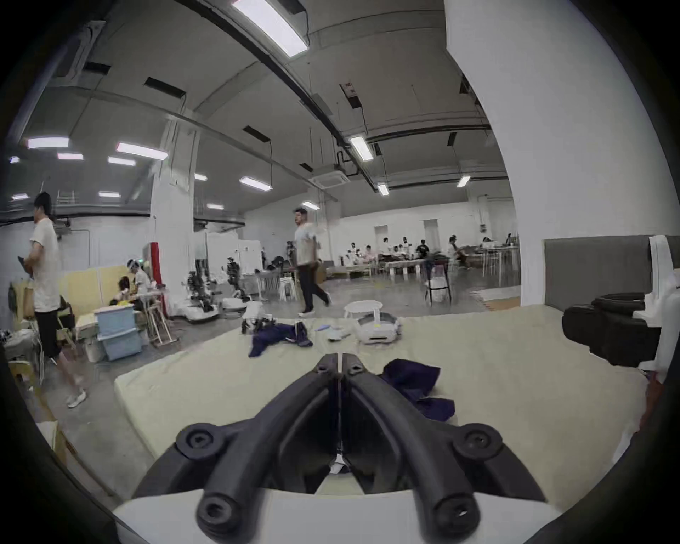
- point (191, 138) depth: 330.6 cm
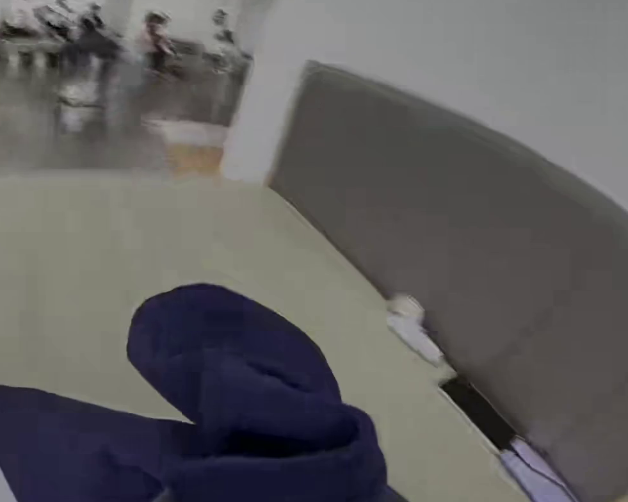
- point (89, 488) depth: 21.0 cm
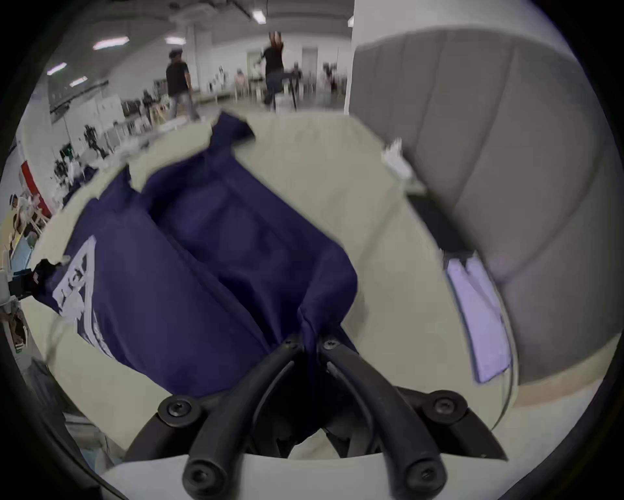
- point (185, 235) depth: 19.4 cm
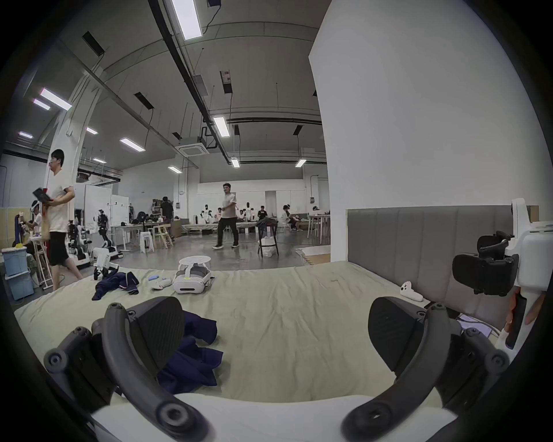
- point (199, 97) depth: 291.0 cm
